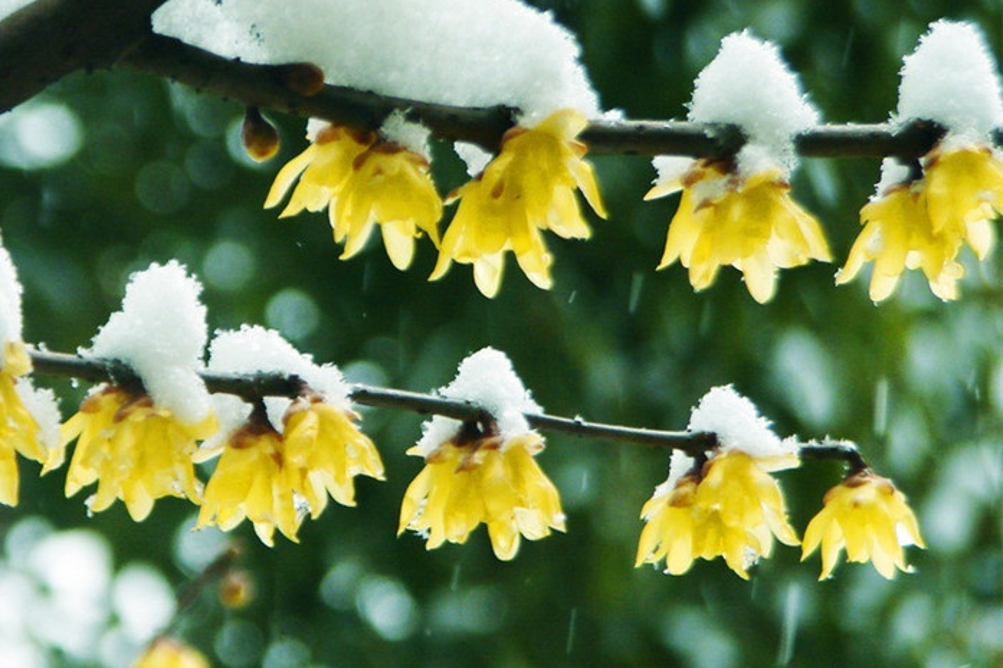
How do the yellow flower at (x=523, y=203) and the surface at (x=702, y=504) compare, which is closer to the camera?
The yellow flower at (x=523, y=203).
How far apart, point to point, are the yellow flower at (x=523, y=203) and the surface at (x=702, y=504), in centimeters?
6.8 cm.
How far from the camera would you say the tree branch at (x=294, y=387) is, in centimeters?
28.5 cm.
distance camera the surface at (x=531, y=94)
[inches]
10.2 in.
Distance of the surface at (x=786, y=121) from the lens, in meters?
0.269 m.
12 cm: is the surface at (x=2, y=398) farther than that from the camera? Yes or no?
Yes.
